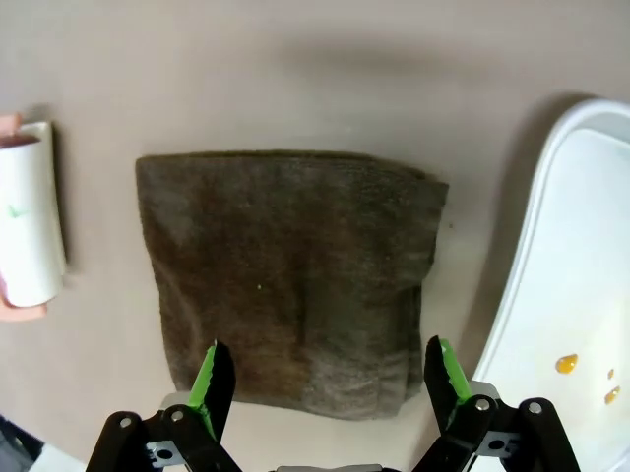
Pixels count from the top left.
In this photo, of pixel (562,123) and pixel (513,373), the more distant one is pixel (513,373).
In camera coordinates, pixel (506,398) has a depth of 0.210 metres.
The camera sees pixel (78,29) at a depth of 0.165 metres.
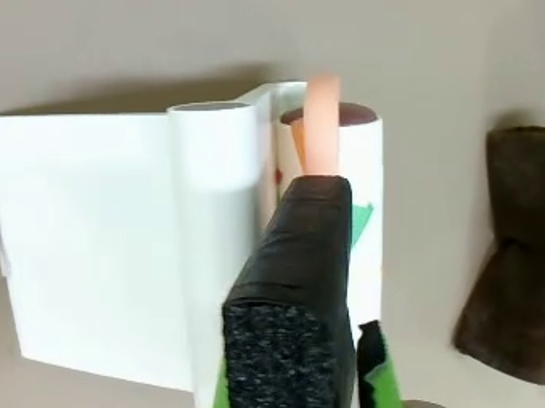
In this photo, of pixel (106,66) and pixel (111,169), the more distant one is pixel (106,66).
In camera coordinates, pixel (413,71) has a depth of 0.309 metres.
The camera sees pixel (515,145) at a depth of 0.346 metres.
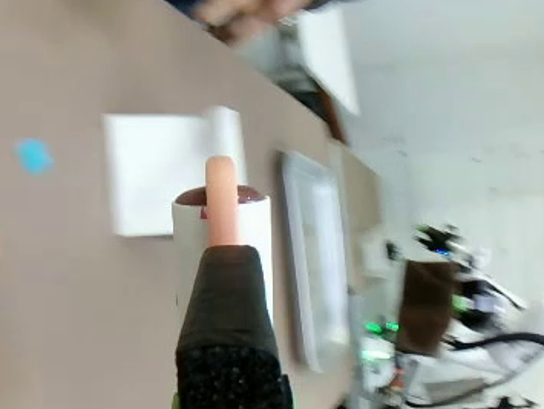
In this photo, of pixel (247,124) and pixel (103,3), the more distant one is pixel (247,124).
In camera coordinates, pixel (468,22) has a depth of 3.235 metres.
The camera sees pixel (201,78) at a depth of 0.656 metres.
